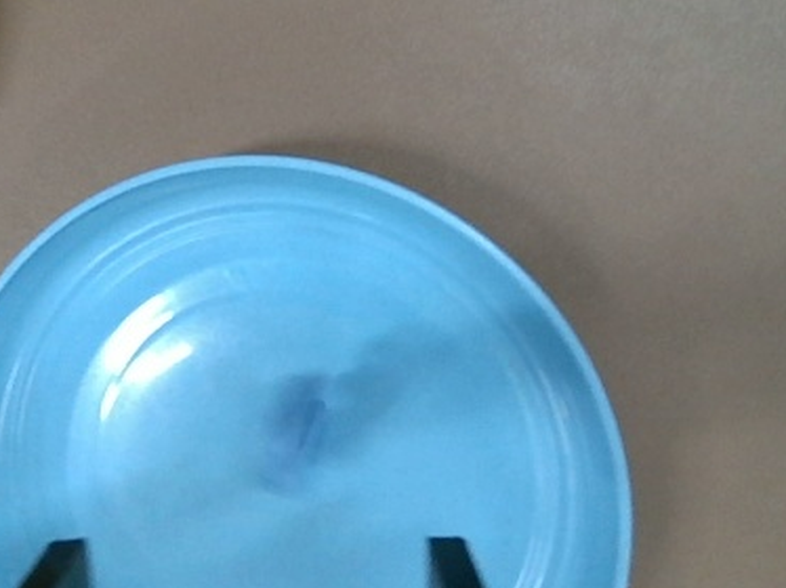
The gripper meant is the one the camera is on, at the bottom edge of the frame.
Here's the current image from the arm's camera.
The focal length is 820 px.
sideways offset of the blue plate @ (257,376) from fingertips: left by 0.004 m
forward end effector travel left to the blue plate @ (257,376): 0.068 m
